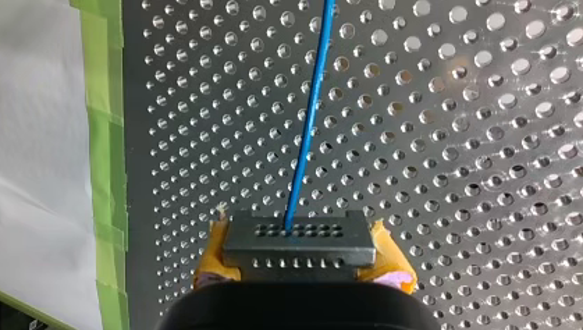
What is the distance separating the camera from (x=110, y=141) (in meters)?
0.38

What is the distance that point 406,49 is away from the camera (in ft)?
0.83

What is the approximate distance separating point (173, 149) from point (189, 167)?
0.02 meters

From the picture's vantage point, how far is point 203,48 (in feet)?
1.00

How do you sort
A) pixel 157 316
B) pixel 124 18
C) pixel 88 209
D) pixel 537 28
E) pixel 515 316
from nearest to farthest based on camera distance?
pixel 537 28 < pixel 515 316 < pixel 124 18 < pixel 88 209 < pixel 157 316

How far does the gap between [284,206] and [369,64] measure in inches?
5.19

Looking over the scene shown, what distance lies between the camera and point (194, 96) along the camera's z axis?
1.074 feet

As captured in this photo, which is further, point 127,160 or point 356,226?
point 127,160

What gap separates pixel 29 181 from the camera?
18.29 inches

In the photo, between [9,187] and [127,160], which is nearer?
[127,160]

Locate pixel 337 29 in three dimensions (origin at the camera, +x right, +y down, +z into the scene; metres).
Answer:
(0.028, -0.084, 0.263)

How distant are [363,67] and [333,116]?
39mm

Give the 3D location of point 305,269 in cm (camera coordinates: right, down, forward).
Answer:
(0.4, 2.8, 11.0)

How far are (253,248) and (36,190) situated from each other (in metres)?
0.45

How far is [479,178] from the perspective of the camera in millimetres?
267

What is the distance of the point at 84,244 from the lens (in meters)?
0.47

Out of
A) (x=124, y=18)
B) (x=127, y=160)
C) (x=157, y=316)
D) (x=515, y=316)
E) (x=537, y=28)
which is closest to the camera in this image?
(x=537, y=28)

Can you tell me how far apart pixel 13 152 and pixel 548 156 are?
1.651ft

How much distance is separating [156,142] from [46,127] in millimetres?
136

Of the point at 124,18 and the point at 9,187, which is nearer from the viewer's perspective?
the point at 124,18

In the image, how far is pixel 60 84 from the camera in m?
0.38

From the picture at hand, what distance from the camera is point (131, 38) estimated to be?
1.063 ft

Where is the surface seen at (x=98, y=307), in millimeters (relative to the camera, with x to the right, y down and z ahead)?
(-236, 173, 510)
